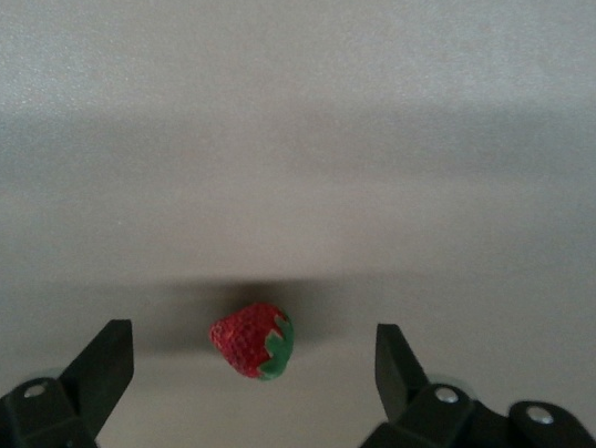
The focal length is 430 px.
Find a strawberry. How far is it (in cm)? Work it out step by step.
Pixel: (252, 337)
Edge pixels: (240, 309), (273, 377)
Size in the image = sqrt((273 - 240)^2 + (377 - 309)^2) = 76 px
Real size: about 3.0 cm
Distance from the camera = focal length * real size / size in the image = 430 * 3.0 / 76 = 17.0 cm
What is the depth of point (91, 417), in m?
0.119
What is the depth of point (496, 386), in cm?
20.7
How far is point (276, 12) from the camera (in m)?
0.171
